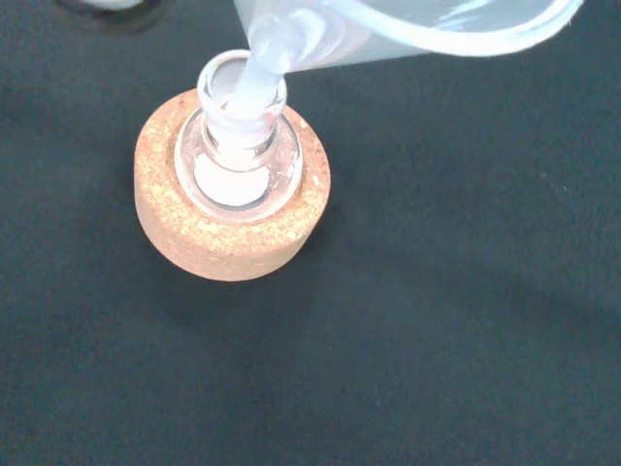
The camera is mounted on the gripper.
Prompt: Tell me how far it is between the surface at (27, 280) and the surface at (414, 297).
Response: 6.3 inches.

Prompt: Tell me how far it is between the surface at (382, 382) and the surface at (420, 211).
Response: 3.4 inches.

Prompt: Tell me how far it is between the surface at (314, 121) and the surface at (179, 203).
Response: 3.8 inches.

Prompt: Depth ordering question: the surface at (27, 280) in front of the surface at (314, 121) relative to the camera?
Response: Yes.

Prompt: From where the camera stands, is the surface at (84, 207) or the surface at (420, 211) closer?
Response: The surface at (84, 207).

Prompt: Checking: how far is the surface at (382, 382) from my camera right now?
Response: 9.8 inches.

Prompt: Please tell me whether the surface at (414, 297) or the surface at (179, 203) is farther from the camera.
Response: The surface at (414, 297).

